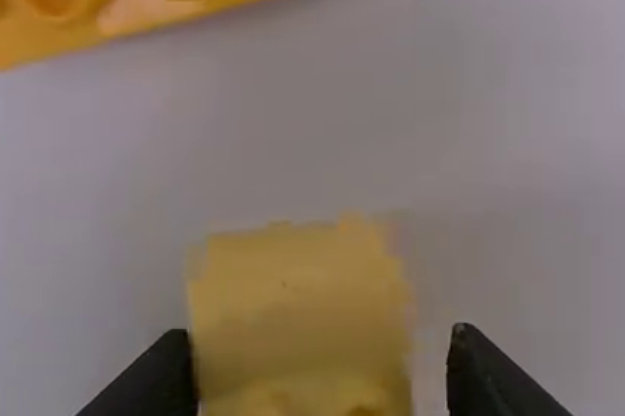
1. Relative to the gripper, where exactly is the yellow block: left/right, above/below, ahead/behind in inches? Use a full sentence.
The move that takes the tool tip to the yellow block, in its own frame, is 0.1 in left, 0.6 in up and 0.3 in back.
